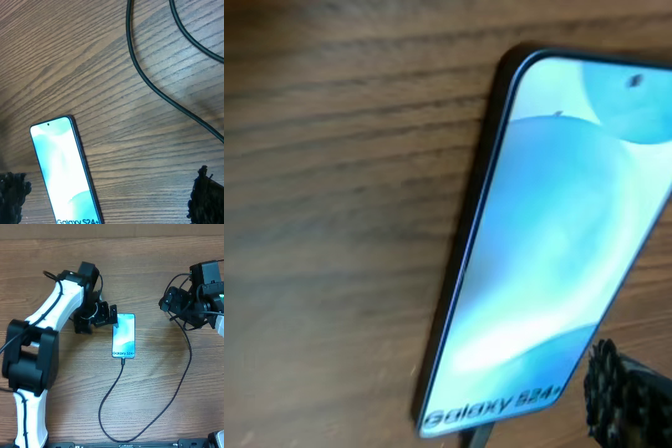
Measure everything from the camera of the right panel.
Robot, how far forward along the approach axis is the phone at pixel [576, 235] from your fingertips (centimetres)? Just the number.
4.8

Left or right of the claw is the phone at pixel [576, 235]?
right

